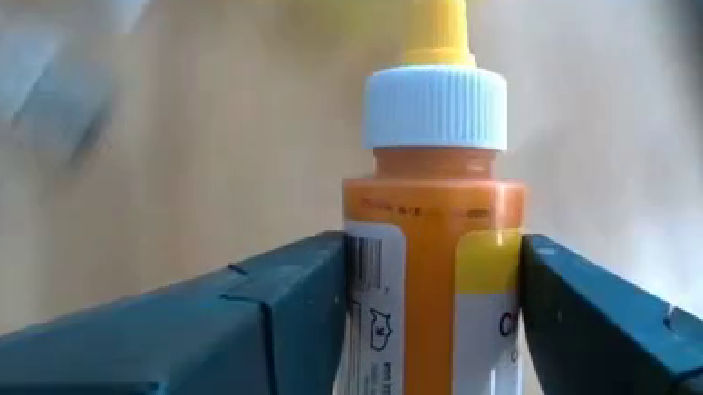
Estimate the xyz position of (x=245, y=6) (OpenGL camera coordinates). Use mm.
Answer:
(-47, 86, -261)

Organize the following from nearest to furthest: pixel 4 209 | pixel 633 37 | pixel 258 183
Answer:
pixel 4 209 < pixel 258 183 < pixel 633 37

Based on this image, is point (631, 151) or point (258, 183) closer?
point (258, 183)

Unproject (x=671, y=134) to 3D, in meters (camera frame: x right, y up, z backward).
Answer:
(0.212, 0.041, -0.372)

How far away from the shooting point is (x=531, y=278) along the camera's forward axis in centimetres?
9.5

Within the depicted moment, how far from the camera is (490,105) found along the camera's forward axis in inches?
3.79

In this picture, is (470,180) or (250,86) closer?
(470,180)

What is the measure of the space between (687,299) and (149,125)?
316mm

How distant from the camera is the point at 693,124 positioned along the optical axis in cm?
38.6

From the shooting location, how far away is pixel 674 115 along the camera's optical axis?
0.379m

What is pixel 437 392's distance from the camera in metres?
0.093

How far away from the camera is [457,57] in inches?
3.82

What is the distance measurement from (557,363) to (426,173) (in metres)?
0.035

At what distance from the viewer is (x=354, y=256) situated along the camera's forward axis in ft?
0.324

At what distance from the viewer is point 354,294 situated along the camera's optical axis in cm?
9.9

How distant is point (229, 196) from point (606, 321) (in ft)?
0.618

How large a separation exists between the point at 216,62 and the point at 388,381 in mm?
188

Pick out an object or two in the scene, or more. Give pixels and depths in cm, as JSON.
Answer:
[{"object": "orange bottle", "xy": [432, 221], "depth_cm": 9.1}]
